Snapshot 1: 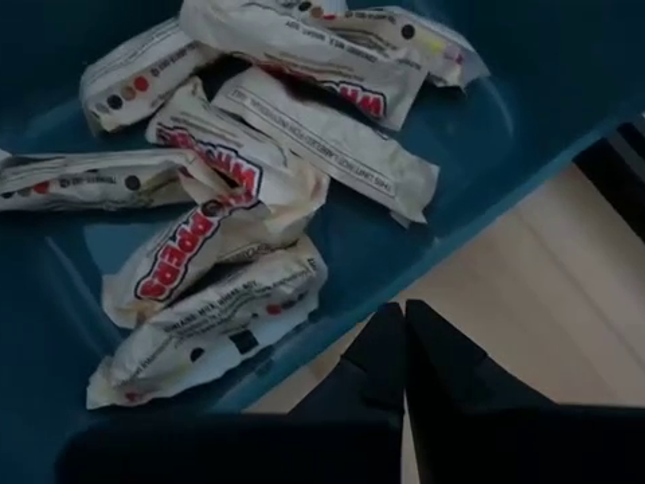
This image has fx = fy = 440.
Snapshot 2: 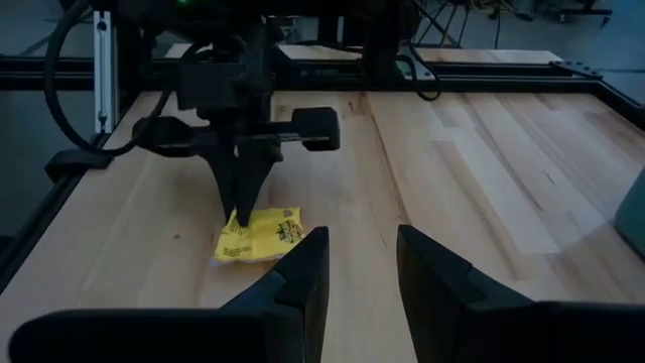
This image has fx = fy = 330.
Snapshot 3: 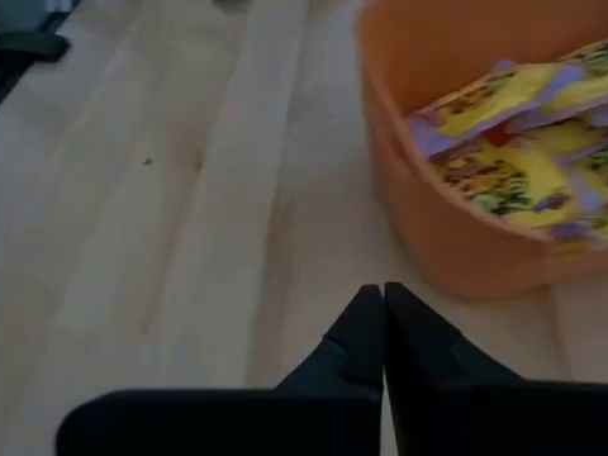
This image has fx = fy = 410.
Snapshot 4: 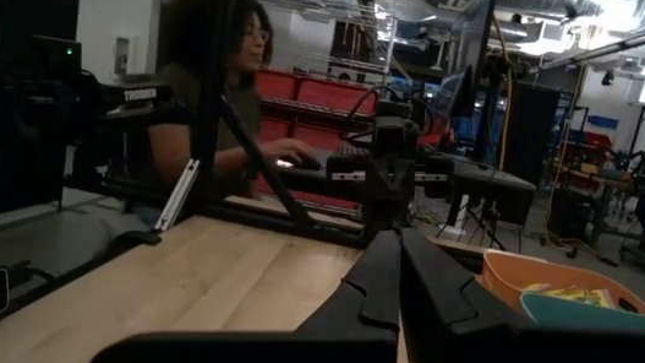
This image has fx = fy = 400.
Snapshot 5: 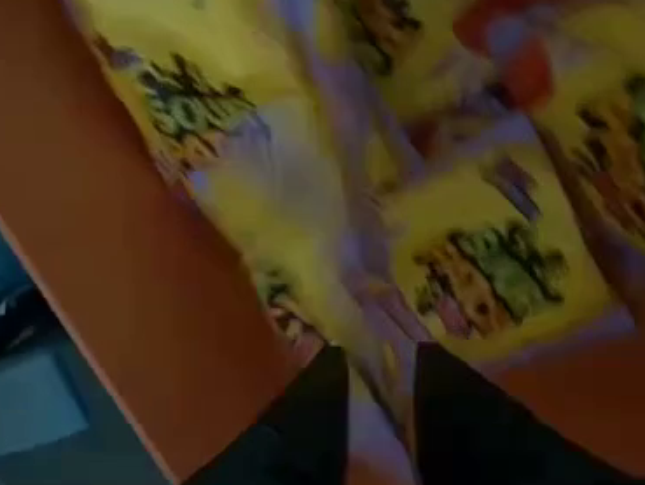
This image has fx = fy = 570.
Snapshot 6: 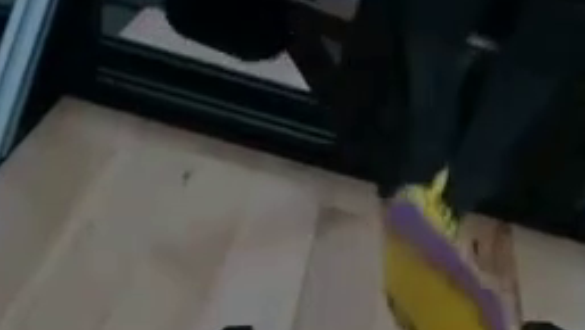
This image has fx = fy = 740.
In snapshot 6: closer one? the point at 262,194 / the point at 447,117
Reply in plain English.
Of the point at 262,194 and the point at 447,117, the one in front from the camera's view is the point at 447,117.

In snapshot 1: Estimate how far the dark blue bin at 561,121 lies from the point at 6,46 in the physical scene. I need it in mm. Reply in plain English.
The point at 6,46 and the dark blue bin at 561,121 are 188 mm apart.

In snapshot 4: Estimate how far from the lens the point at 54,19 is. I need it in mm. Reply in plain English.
The point at 54,19 lies at roughly 2693 mm from the camera.

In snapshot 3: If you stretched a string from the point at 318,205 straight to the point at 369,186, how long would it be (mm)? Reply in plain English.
A string stretched from the point at 318,205 to the point at 369,186 would measure 30 mm.

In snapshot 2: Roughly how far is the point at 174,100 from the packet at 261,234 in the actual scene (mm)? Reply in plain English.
The real-world distance between the point at 174,100 and the packet at 261,234 is approximately 293 mm.

